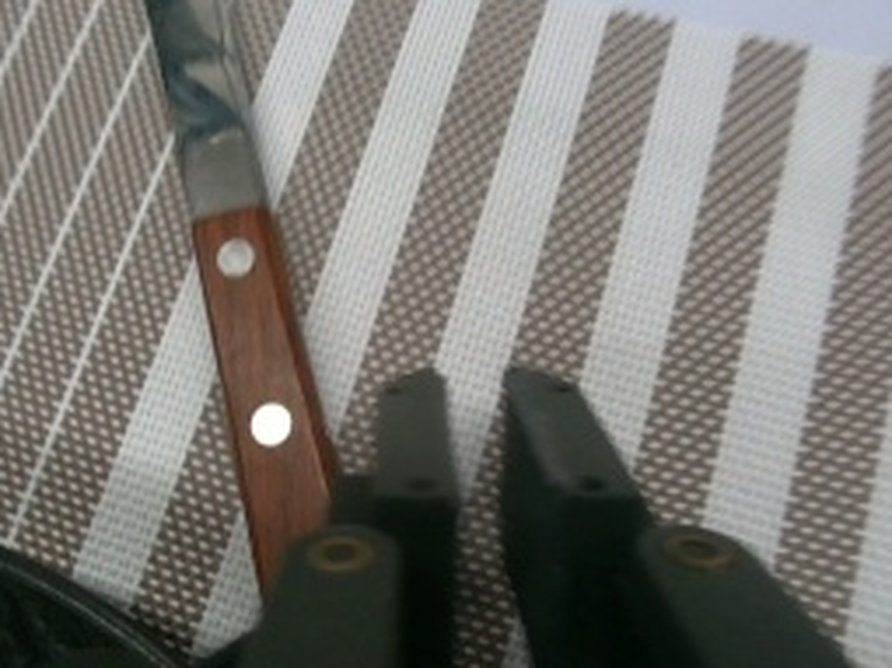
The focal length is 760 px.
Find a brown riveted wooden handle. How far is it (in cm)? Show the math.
Pixel: (285, 473)
Endpoints: (228, 404), (314, 388)
Size in pixels = √((314 − 228)² + (404 − 388)²) = 87 px
Actual size ≈ 1.3 cm
Distance = focal length × actual size / size in pixels = 760 × 1.3 / 87 = 11.4 cm
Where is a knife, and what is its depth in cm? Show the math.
Pixel: (274, 428)
Endpoints: (202, 278), (280, 262)
Size in pixels = √((280 − 202)² + (278 − 262)²) = 80 px
Actual size ≈ 1.2 cm
Distance = focal length × actual size / size in pixels = 760 × 1.2 / 80 = 11.4 cm
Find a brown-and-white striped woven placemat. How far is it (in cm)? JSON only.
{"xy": [802, 239], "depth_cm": 12.1}
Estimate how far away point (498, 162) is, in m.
0.129
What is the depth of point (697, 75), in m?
0.129
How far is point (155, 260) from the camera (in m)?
0.131
